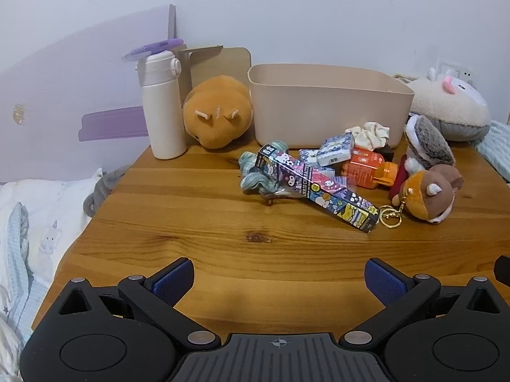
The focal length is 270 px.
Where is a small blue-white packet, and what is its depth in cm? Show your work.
Location: (336, 149)
Opposite edges: (315, 157), (354, 143)
Size in the image = sqrt((354 - 315)^2 + (157 - 143)^2) = 41 px
Real size ≈ 5.8 cm
Distance from the camera = focal length * real size / size in the image = 270 * 5.8 / 41 = 38.2 cm
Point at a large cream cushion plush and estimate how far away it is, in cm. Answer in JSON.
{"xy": [455, 103], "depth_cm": 44.0}
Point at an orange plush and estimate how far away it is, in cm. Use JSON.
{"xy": [217, 112], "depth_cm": 39.5}
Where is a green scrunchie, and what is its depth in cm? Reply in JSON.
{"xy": [252, 174], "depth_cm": 33.5}
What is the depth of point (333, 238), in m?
0.295
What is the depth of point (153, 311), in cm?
7.0
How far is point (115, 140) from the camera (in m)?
0.711
